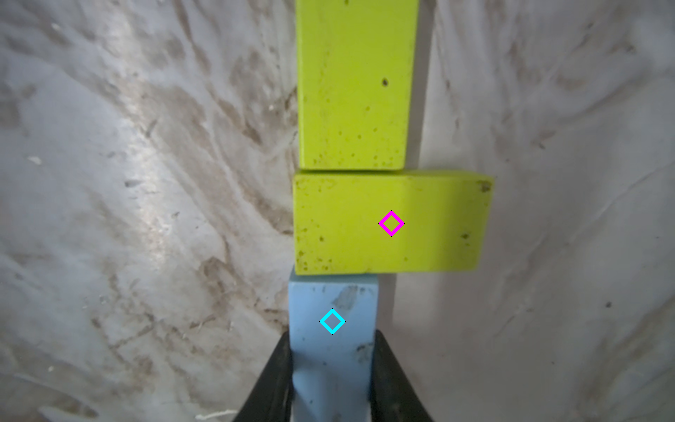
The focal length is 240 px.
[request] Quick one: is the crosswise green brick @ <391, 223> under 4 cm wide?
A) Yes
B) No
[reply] A
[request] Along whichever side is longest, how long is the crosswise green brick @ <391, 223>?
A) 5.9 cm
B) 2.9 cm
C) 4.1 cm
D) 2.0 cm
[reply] A
